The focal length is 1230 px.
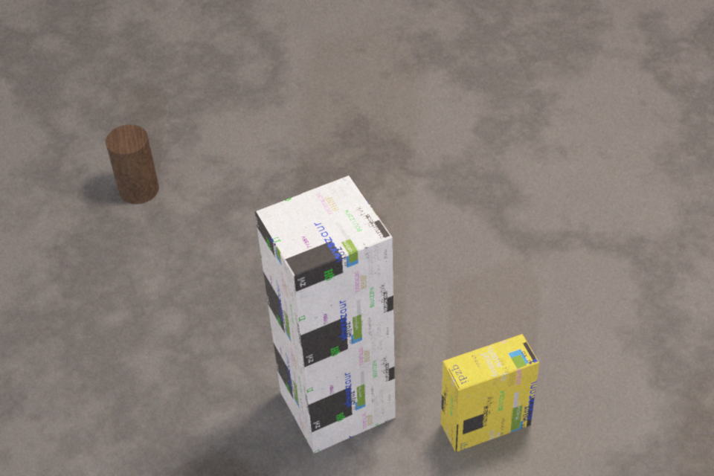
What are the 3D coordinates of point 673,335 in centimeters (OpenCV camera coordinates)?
(26.8, 8.3, 104.4)

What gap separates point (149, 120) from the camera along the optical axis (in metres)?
1.239

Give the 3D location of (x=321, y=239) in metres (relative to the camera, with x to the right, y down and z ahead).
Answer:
(-0.024, 0.001, 0.830)

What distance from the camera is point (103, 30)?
1.335m

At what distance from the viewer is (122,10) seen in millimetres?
1356

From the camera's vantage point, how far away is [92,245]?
44.55 inches

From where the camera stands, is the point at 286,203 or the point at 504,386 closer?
the point at 286,203

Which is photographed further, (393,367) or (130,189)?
(130,189)

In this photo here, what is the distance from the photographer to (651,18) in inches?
51.88

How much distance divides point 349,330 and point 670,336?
31.6cm

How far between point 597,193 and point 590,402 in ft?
0.772

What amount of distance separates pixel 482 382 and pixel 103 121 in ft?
1.730

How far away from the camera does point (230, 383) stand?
1.027 meters

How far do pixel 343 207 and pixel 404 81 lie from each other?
44.3 centimetres

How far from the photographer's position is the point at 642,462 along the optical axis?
96.5 cm

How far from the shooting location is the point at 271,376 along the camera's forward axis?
1030 millimetres

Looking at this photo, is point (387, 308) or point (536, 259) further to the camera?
point (536, 259)

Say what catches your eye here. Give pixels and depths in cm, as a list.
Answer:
- box (489, 392): 92.8 cm
